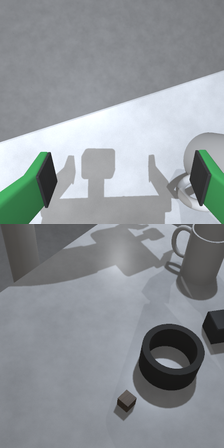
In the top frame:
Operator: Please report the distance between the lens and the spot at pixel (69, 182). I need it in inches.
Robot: 9.5
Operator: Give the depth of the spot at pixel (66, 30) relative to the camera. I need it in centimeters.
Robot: 112.0
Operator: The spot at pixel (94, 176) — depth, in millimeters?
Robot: 245
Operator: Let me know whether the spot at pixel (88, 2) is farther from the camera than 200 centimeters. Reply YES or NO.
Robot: NO
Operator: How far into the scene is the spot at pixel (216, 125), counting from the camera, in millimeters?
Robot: 264
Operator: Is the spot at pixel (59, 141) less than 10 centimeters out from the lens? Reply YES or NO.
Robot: NO
